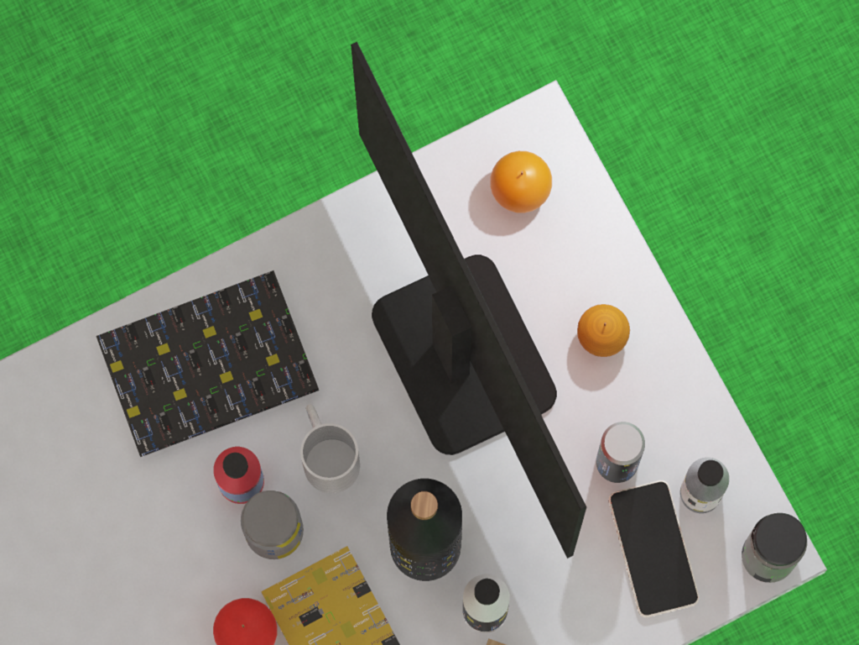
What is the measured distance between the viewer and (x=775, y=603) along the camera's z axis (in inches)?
175.23

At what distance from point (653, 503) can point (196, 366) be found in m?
0.592

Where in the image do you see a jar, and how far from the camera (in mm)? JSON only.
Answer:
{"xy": [774, 547], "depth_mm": 3691}

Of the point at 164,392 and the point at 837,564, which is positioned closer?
the point at 164,392

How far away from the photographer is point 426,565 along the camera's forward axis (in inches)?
145.55

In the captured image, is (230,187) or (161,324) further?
(230,187)

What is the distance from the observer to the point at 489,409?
3.863 meters

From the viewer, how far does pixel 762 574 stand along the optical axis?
148.28 inches

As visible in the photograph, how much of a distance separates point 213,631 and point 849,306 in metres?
1.234

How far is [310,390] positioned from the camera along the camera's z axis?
3.867m

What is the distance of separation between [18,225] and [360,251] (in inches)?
33.04

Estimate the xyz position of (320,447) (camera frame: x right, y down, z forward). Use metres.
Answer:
(-0.135, 0.154, 3.860)

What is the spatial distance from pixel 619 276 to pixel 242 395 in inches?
19.55

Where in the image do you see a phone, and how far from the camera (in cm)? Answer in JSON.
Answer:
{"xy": [653, 548], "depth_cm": 382.6}

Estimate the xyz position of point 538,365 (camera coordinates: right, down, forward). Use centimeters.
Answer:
(13.6, 5.4, 387.5)

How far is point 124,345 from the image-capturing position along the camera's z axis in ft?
12.729

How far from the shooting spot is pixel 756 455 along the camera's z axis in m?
3.859

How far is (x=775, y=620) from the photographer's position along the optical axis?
4.446m
